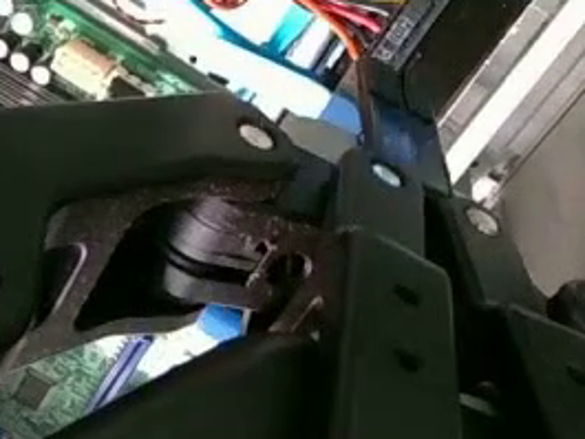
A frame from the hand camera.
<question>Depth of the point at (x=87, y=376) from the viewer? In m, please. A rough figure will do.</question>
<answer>0.42 meters.</answer>
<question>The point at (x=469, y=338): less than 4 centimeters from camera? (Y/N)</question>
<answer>N</answer>
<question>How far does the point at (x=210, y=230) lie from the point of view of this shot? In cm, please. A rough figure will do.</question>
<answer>Depth: 11 centimeters.</answer>
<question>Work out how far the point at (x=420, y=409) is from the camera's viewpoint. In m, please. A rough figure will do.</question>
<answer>The depth is 0.08 meters.</answer>
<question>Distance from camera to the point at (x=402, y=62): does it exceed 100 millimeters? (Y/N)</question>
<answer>Y</answer>
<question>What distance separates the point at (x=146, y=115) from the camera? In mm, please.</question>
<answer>Maybe 106 millimeters.</answer>
